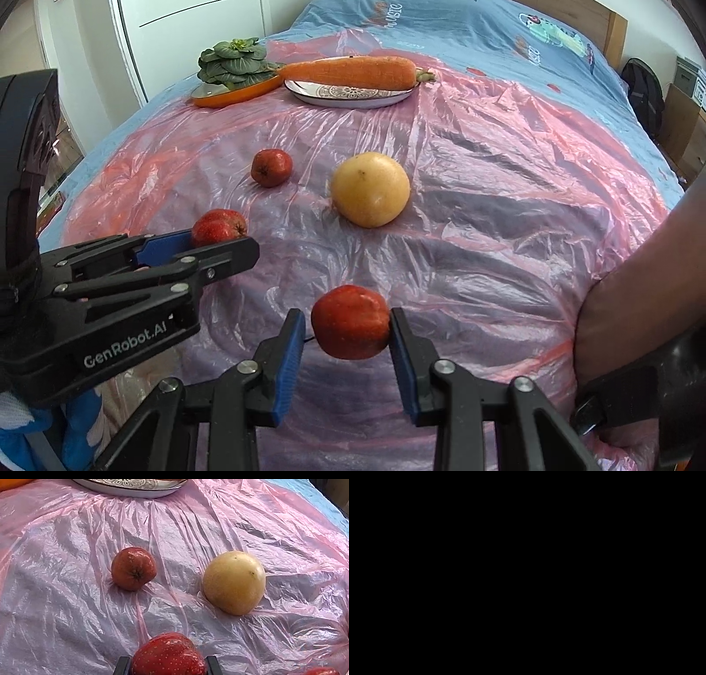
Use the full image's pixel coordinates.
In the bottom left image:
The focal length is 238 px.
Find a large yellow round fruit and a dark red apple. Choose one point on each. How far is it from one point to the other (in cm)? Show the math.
Large yellow round fruit: pixel (234, 582), depth ≈ 16.9 cm
Dark red apple: pixel (168, 673), depth ≈ 9.9 cm
Offset in the image plane ≈ 6.7 cm
Depth offset = 16.9 − 9.9 = 7.0 cm
Distance = √(offset in the image plane² + depth offset²) = √(6.7² + 7.0²) = 9.7 cm
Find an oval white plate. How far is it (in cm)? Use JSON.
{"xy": [126, 485], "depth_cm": 26.6}
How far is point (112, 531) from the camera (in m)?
0.205
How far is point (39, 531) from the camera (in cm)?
17.7
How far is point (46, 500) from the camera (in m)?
0.212
